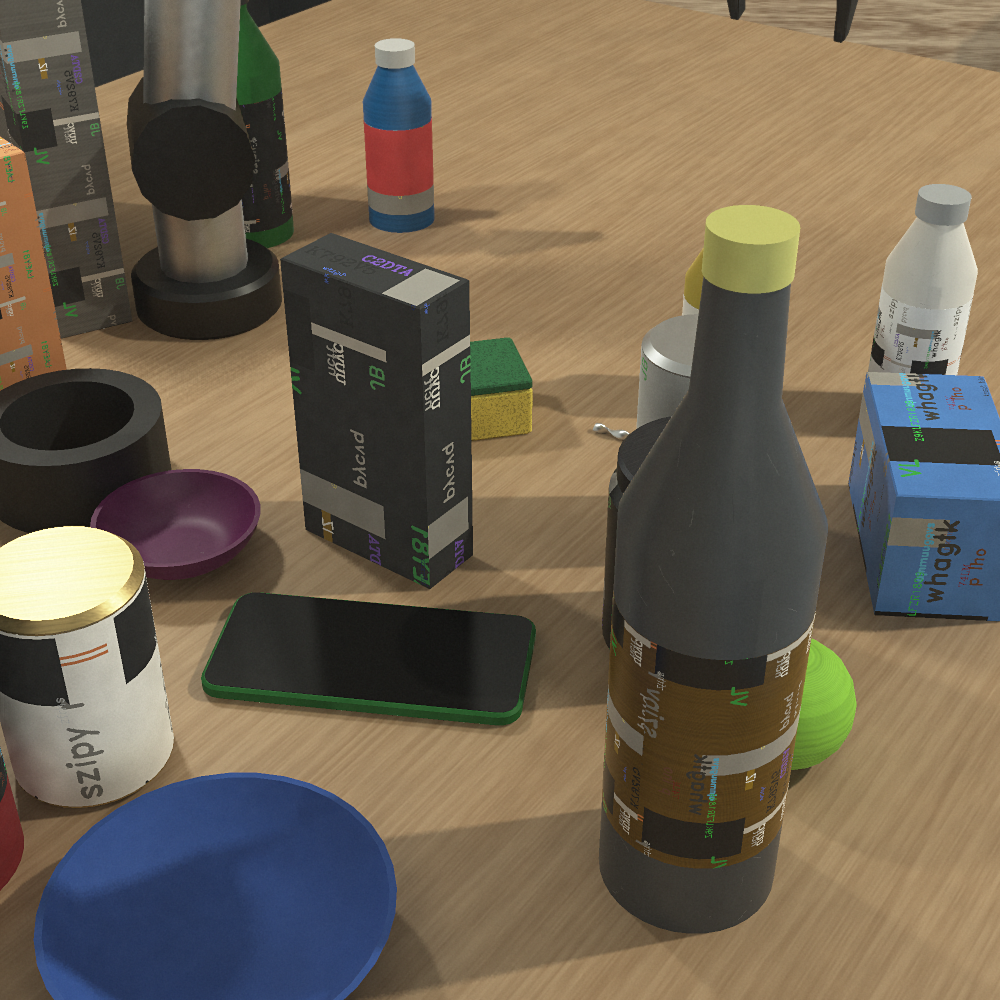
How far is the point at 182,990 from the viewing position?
590 mm

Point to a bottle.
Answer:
(713,607)

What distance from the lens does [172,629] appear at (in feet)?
2.551

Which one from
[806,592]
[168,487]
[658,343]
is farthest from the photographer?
[168,487]

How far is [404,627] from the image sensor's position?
766 mm

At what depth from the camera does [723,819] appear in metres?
0.579

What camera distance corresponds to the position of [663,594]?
524 millimetres

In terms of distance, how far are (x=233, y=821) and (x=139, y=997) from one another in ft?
0.286

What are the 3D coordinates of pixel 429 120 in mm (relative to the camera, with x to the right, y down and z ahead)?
(-54, -291, 1141)

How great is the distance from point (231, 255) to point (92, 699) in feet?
1.529

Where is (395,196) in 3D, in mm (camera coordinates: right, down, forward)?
(-81, -236, 1158)

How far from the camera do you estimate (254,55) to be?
3.530ft

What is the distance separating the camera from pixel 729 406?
49.7 cm

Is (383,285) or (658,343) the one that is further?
(658,343)

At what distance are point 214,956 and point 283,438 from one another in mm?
396

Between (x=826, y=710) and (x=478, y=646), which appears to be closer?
(x=826, y=710)

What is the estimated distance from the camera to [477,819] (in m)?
0.669

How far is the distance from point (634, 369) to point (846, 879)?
44.2cm
